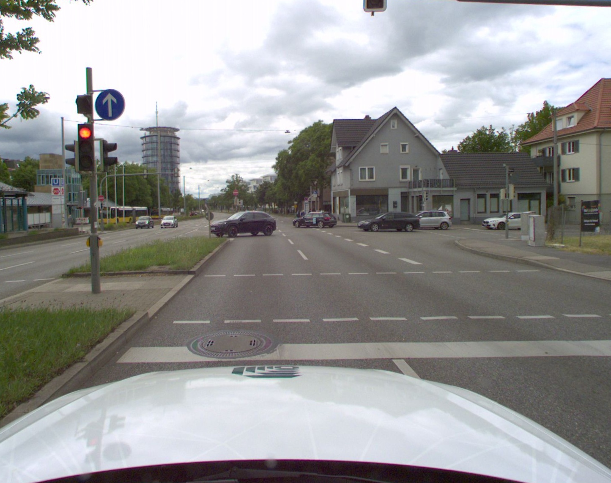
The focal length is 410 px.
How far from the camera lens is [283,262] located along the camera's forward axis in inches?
485

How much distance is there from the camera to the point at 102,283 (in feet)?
25.7

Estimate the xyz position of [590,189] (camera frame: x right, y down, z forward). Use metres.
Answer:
(27.79, -5.28, 43.77)

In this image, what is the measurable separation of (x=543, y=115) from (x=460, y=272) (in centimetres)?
5581

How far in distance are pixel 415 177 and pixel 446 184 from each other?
4972 millimetres

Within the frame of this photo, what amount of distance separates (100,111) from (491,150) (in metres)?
52.1

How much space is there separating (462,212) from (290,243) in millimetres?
27813

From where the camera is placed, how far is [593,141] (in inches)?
1690

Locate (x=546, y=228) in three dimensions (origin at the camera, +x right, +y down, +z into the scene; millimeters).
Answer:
(8567, -535, 15883)

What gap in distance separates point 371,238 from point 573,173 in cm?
3441

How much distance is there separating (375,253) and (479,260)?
3320mm

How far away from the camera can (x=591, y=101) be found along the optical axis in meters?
45.9

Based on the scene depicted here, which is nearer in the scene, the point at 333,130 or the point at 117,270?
the point at 117,270

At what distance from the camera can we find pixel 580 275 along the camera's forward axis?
1011 cm

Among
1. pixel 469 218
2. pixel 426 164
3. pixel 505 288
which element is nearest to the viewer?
pixel 505 288

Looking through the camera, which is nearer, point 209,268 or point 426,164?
point 209,268

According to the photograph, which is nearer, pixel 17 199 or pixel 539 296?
pixel 539 296

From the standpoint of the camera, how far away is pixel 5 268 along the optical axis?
11989 mm

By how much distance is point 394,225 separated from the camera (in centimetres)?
3107

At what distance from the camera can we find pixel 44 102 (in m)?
3.47

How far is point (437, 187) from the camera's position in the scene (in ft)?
133

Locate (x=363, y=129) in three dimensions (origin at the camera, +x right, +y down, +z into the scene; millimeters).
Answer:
(6498, -13001, 48092)

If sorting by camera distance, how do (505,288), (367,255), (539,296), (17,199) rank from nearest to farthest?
(539,296)
(505,288)
(367,255)
(17,199)
